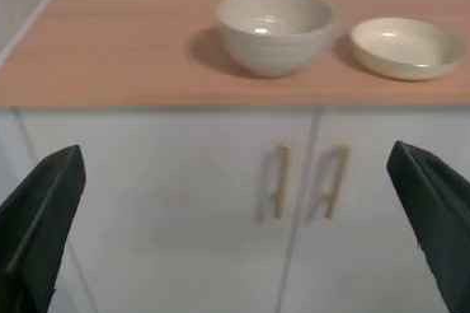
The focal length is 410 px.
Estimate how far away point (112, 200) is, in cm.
64.3
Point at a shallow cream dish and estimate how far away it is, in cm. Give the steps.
Location: (407, 47)
Edges: (352, 49), (460, 49)
Apparent size = 460 − 352 = 108 px
Real size ≈ 14.4 cm
Distance from the camera = focal length × real size ÷ apparent size = 410 × 14.4 ÷ 108 = 54.7 cm
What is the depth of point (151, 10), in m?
0.686
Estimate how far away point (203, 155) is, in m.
0.580
